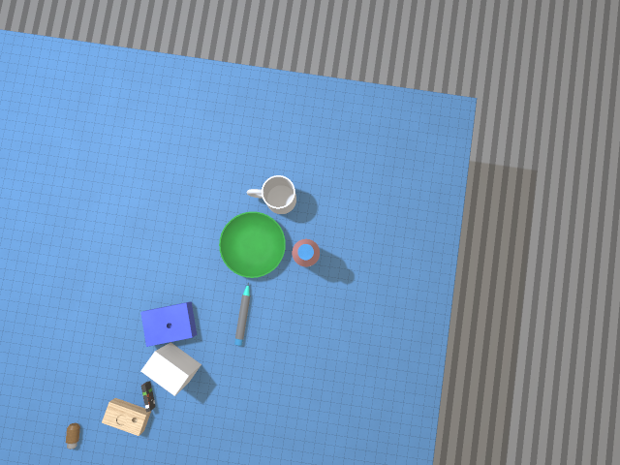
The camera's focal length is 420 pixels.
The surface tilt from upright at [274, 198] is 90 deg.
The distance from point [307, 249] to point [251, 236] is 21.0 centimetres.
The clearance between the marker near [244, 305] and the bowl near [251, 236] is 2.2 centimetres.
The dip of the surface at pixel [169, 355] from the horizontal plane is 89 deg.
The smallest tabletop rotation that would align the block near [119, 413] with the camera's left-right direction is 19 deg.
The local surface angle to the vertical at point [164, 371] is 90 deg.
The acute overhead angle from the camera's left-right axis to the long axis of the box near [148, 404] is 76 deg.
